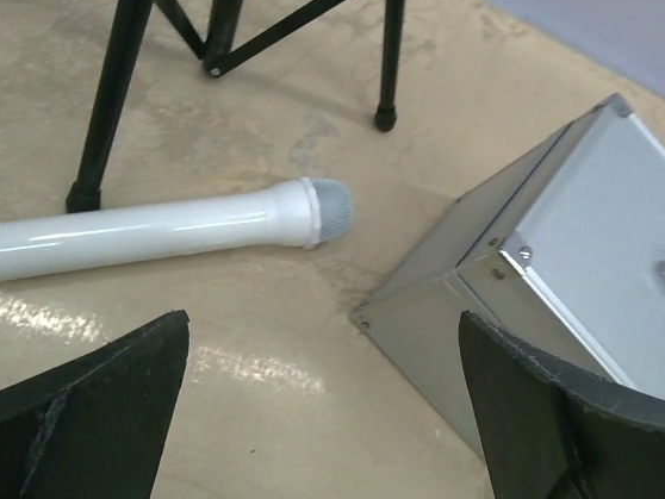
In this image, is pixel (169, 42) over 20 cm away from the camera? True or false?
true

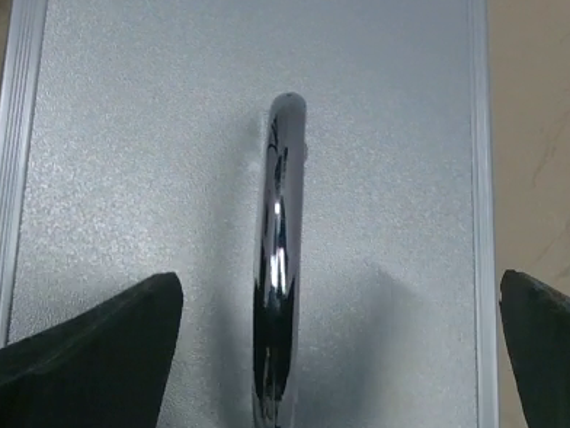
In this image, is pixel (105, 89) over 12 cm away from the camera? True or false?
true

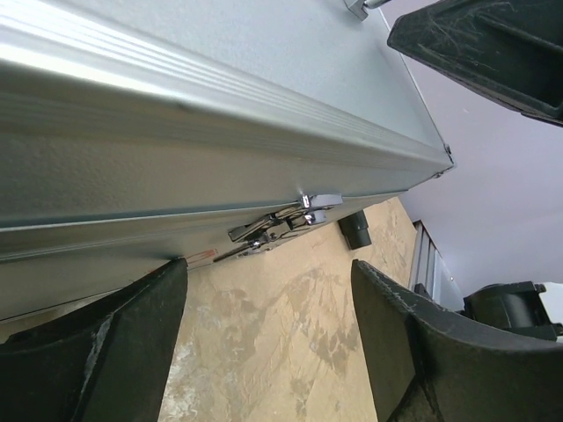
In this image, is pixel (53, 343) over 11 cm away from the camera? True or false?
false

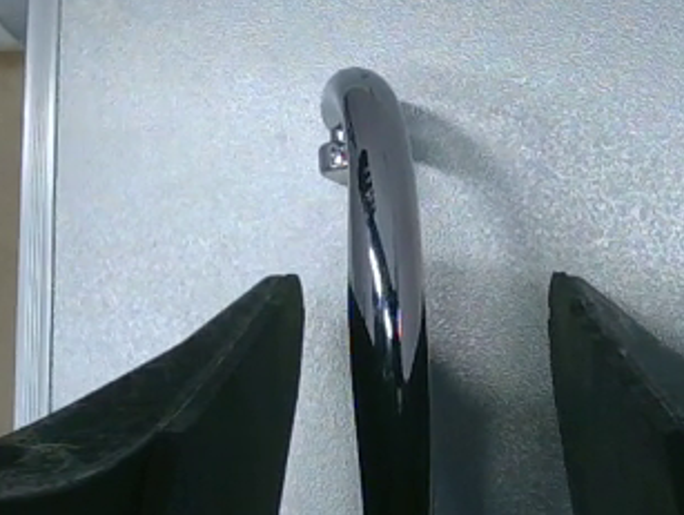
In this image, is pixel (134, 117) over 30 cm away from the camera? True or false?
false

